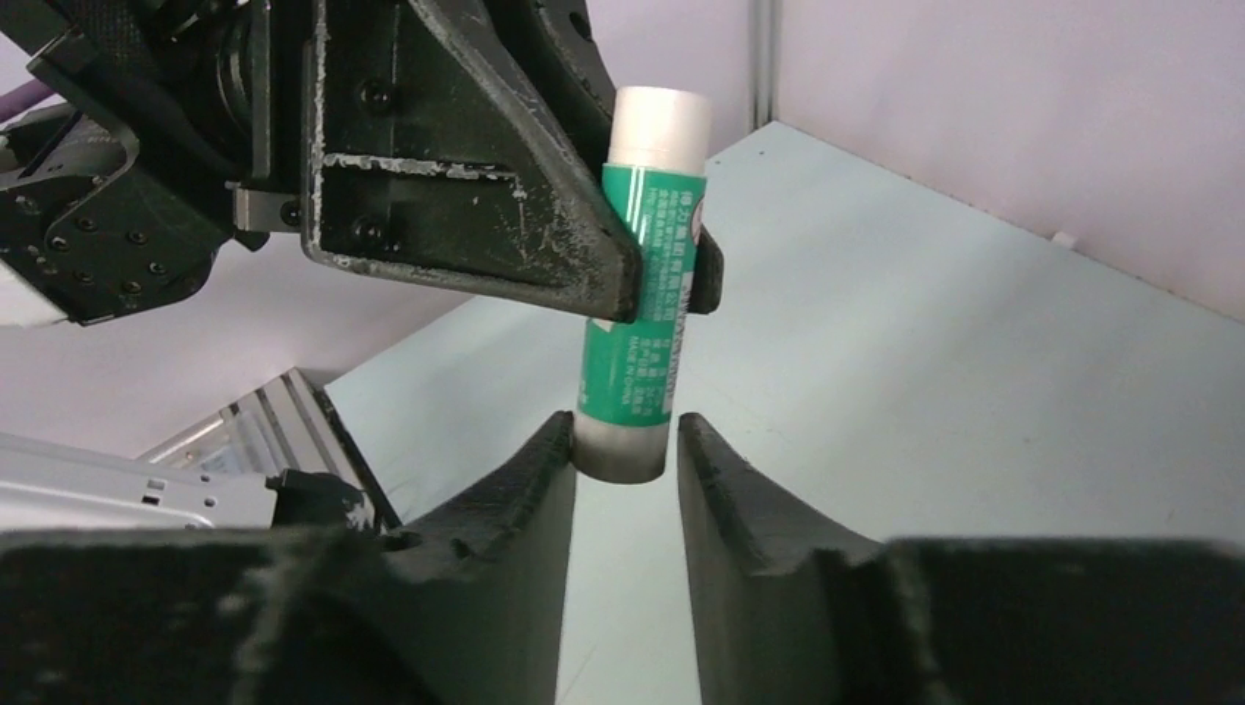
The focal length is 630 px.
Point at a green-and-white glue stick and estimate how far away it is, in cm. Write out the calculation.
Pixel: (662, 118)
Opposite edges: (618, 481), (664, 89)
Span in pixels = √((664 − 618)² + (481 − 89)²) = 395 px
Physical span ≈ 7.2 cm
Distance from the camera = focal length × physical span / span in pixels = 630 × 7.2 / 395 = 11.5 cm
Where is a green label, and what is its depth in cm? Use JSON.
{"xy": [655, 197], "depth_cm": 10.9}
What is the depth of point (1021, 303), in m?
0.633
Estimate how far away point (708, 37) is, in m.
0.820
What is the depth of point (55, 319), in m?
0.230
